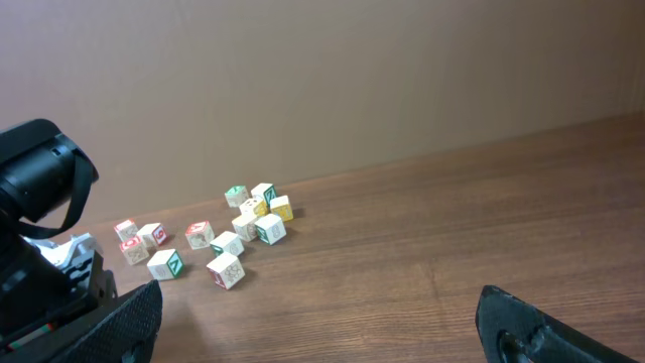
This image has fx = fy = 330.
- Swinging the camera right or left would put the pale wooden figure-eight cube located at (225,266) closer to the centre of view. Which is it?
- left
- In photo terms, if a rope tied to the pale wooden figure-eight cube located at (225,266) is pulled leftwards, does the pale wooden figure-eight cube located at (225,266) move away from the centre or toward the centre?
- away from the centre
